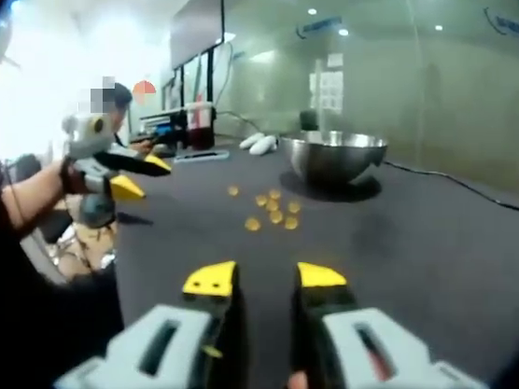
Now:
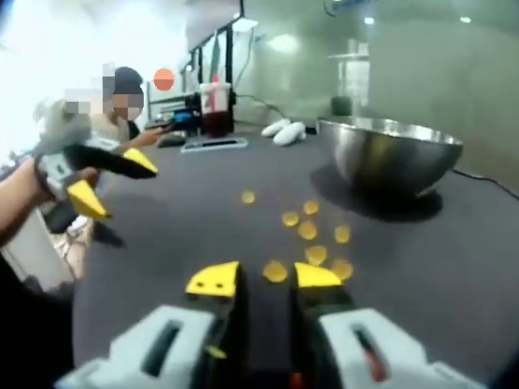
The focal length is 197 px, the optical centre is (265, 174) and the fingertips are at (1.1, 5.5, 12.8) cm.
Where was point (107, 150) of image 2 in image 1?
[130, 156]
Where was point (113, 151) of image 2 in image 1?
[136, 157]
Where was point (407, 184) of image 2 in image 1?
[348, 179]
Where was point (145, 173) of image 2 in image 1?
[161, 171]
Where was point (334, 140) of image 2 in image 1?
[290, 152]
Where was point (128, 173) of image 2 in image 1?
[148, 172]
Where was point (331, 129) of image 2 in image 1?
[288, 143]
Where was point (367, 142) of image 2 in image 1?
[310, 151]
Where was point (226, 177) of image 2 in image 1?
[215, 180]
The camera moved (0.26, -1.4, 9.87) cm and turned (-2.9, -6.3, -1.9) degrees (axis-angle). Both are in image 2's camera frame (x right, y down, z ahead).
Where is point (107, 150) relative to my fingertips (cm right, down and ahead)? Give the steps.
Same point in image 1: (130, 156)
Lens distortion: too large to triangulate
Depth by eye ≈ 16.9 cm
Right of the camera ≈ -17.9 cm
Down from the camera ≈ -2.7 cm
Offset = (right, down, depth) - fingertips = (-17.9, -2.7, 16.9) - (1.1, 5.5, 12.8) = (-19.0, -8.2, 4.1) cm
Between the fingers? no
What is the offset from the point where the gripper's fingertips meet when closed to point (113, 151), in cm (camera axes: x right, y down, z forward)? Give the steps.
Same point in image 1: (136, 157)
Lens distortion: too large to triangulate
Depth by eye ≈ 17.1 cm
Right of the camera ≈ -17.1 cm
Down from the camera ≈ -2.6 cm
Offset = (right, down, depth) - fingertips = (-17.1, -2.6, 17.1) - (1.1, 5.5, 12.8) = (-18.2, -8.1, 4.3) cm
Between the fingers? no
